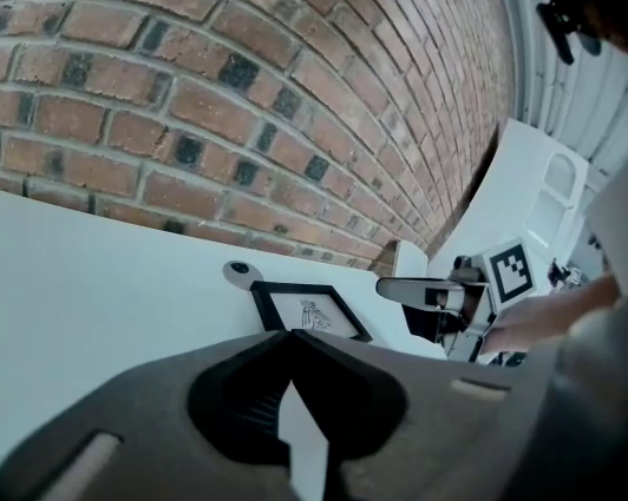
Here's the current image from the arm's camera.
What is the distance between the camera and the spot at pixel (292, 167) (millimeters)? That's 267 mm.
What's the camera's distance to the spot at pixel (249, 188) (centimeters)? Around 24.9 cm.
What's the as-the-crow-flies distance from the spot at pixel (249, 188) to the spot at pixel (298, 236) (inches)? 5.8 in or so.
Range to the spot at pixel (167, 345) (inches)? Close to 4.0 in.
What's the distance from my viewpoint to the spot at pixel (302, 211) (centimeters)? That's 33.3 cm.
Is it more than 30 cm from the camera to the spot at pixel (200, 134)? no
